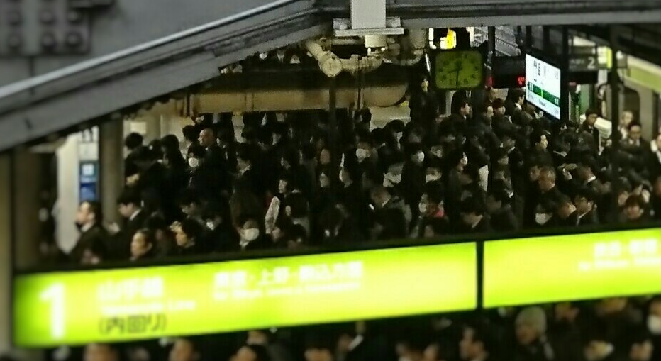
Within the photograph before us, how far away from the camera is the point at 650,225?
18.1ft

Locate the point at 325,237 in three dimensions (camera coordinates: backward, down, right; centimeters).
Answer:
(-667, 32, -3)

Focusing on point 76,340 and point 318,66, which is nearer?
point 76,340

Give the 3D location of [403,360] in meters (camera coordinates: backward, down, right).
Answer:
(-5.58, 0.84, 0.34)

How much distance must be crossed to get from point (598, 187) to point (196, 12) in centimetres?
327

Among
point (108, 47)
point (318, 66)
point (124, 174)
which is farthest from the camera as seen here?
point (318, 66)

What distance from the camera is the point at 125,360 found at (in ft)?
15.6

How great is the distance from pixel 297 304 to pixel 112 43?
1.44 m

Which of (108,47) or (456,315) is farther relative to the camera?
(456,315)

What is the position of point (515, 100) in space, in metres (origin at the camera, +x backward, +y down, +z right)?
(-9.24, -0.62, 1.43)

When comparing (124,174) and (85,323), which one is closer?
(85,323)

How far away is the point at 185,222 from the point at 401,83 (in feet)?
11.4

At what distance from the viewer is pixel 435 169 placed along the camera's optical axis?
8779 mm

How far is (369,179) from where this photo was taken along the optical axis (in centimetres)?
853

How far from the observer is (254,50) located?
499 centimetres

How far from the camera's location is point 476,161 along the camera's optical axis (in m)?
8.72

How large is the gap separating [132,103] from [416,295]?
1.59 m

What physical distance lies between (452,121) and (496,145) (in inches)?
25.9

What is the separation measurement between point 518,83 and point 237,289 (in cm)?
464

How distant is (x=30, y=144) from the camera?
15.4 ft

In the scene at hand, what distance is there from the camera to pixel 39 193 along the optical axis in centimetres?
481

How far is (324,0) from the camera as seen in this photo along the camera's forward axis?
4985 millimetres

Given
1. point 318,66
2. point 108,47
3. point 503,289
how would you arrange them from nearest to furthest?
point 108,47, point 503,289, point 318,66
